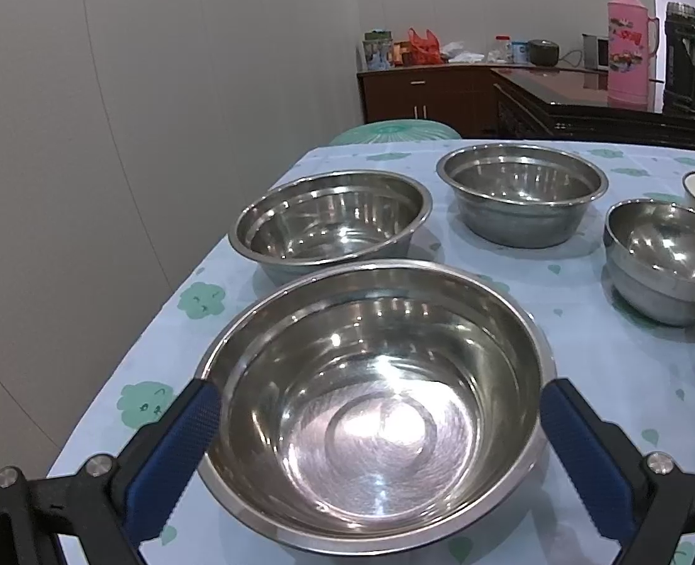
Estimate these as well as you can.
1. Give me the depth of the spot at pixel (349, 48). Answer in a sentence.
I'd estimate 2172 mm.
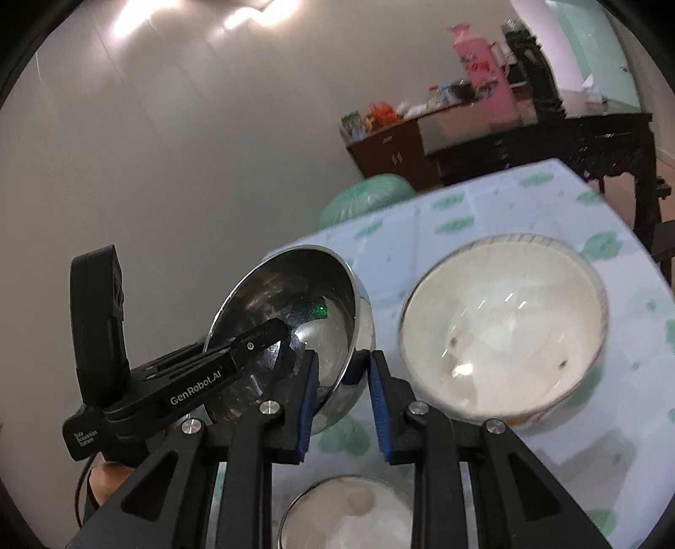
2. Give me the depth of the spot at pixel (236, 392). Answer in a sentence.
I'd estimate 162 mm.
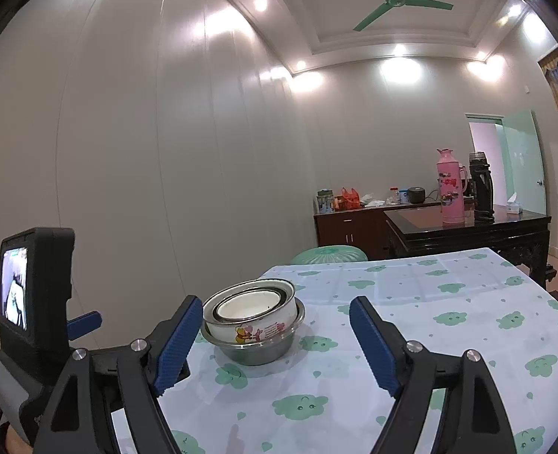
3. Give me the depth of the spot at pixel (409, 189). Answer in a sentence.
I'd estimate 2566 mm.
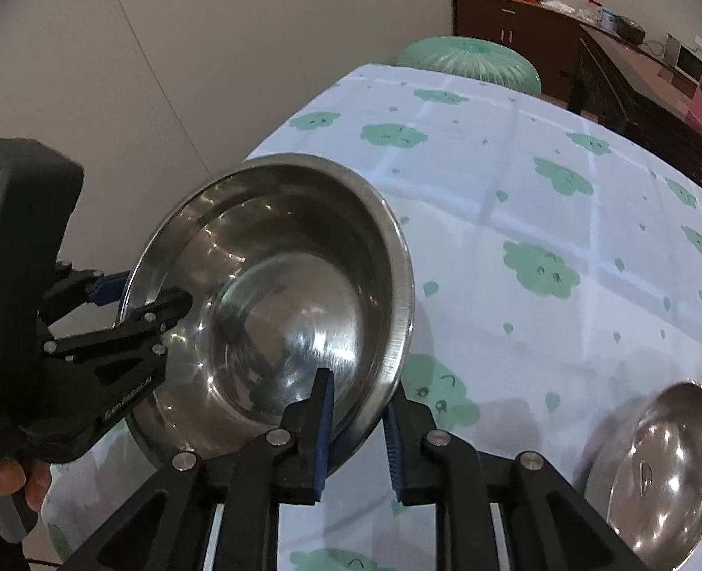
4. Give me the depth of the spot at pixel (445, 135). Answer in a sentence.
I'd estimate 294 mm.
